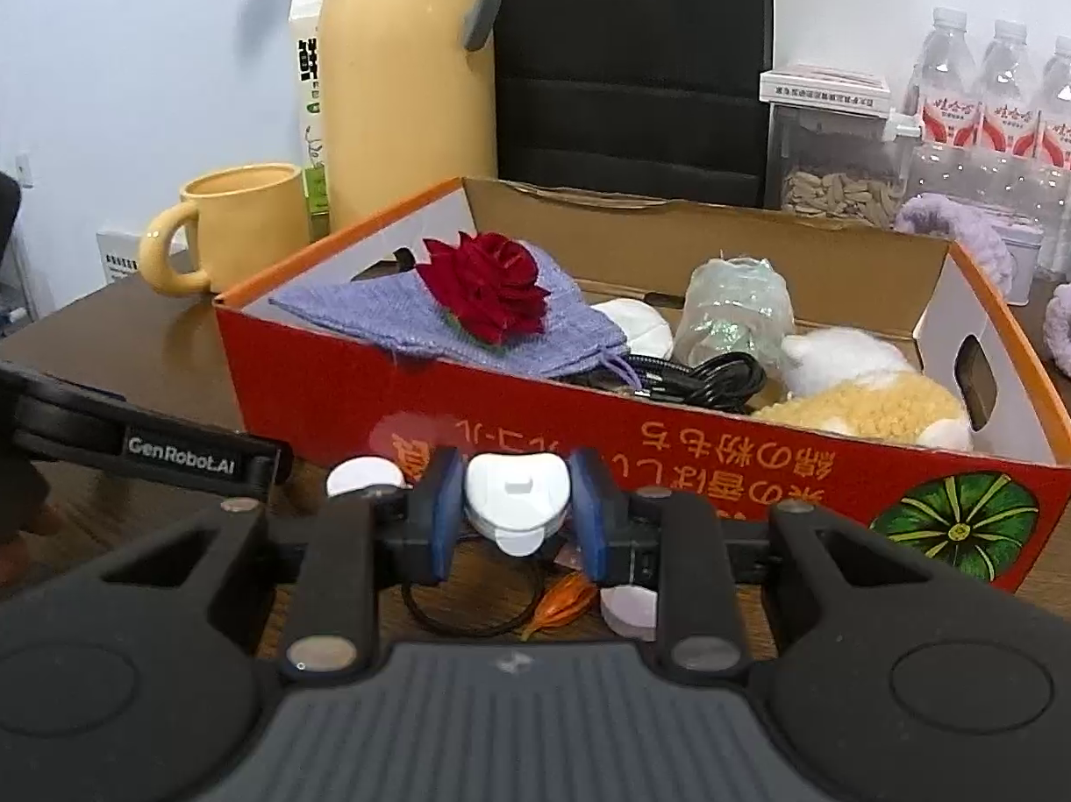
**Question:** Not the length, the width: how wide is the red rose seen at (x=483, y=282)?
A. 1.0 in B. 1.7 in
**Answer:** B. 1.7 in

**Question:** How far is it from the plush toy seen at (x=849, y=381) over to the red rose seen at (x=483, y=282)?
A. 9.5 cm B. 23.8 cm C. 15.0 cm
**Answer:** C. 15.0 cm

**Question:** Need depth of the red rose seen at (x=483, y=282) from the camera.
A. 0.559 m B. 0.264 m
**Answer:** B. 0.264 m

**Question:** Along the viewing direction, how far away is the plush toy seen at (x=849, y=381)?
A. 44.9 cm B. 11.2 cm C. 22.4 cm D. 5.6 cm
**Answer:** C. 22.4 cm

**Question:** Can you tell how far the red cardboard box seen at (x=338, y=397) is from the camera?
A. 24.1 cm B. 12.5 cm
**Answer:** A. 24.1 cm

